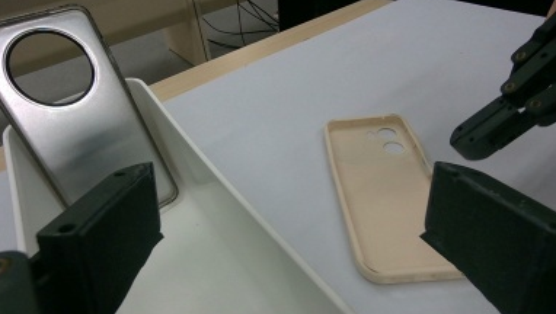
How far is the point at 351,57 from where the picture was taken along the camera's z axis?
44.4cm

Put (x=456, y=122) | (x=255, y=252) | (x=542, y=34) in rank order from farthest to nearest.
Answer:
(x=456, y=122), (x=542, y=34), (x=255, y=252)

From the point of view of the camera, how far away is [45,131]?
21.5cm

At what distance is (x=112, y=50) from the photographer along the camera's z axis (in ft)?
7.285

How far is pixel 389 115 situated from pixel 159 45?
2.234 meters

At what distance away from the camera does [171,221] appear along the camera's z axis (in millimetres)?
256

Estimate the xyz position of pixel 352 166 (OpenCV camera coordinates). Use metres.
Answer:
(0.068, 0.009, 0.290)

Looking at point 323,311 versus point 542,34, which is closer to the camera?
point 323,311

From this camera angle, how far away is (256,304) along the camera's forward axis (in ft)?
0.665

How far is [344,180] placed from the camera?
0.278m

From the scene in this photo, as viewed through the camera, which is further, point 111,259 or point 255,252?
point 255,252

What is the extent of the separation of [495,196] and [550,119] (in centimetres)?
15.8

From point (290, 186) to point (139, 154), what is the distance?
0.423ft

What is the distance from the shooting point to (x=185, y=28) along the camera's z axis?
1728 millimetres

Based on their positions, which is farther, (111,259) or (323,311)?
(323,311)

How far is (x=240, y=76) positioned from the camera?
430mm

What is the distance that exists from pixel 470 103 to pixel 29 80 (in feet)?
8.433

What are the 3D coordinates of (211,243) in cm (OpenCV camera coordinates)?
(-5.0, 6.5, 23.8)

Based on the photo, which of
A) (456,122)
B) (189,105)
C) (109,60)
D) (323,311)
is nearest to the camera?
(323,311)

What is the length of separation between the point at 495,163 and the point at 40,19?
0.375 m

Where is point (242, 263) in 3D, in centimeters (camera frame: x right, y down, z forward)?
(-2.4, 7.3, 21.5)

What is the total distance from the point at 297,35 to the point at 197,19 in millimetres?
1257

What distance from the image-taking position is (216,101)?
39.0cm
